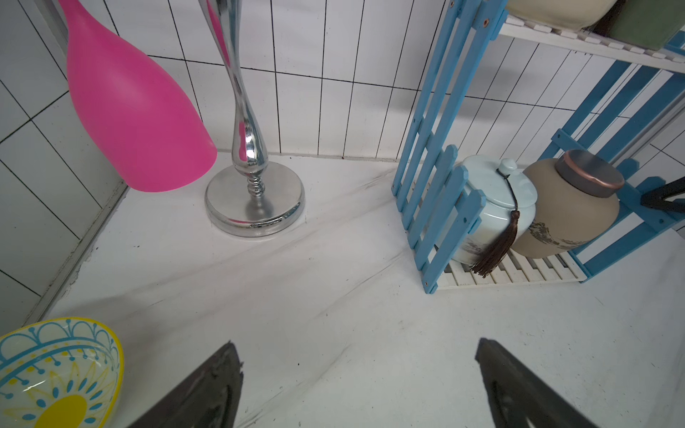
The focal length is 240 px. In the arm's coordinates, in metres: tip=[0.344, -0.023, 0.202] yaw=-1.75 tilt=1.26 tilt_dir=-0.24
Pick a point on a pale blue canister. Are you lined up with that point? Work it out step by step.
Pale blue canister: at (493, 207)
Where the gripper would land if it went straight down: (315, 419)
Error right in the picture ≈ 0.176 m
Error up in the picture ≈ 0.171 m
Picture right, in the arm's axes = (cos(yaw), sin(yaw)) = (cos(-1.75), sin(-1.75)) = (-0.178, -0.984)
Picture up, in the arm's axes = (-sin(yaw), cos(yaw)) = (0.984, -0.178)
Move = error right × picture right + error up × picture up = 0.176 × (-0.178, -0.984) + 0.171 × (0.984, -0.178) = (0.137, -0.204) m
Goal = tip + move = (0.344, -0.023) + (0.137, -0.204) = (0.481, -0.227) m
Distance to move = √(0.137² + (-0.204)²) = 0.246 m
Lined up (within 0.02 m)? 0.246 ≥ 0.02, so no
